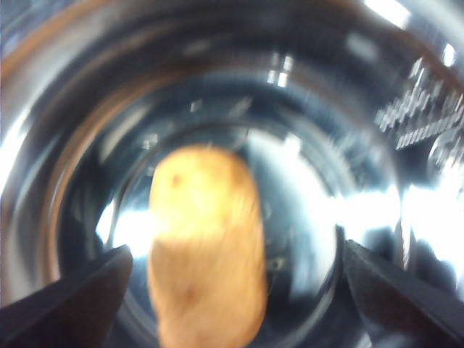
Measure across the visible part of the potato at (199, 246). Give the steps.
Physical size ≈ 4.6 cm
Opposite edges: (151, 246), (263, 246)
Apparent size = 263 - 151 = 112 px
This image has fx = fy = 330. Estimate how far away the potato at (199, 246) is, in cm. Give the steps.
Depth = focal length × physical size / apparent size = 330 × 4.6 / 112 = 13.6 cm
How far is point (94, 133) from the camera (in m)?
0.170
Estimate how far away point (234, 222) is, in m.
0.130
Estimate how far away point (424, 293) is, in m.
0.080
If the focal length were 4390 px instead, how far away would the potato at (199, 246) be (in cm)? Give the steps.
Depth = focal length × physical size / apparent size = 4390 × 4.6 / 112 = 180.3 cm
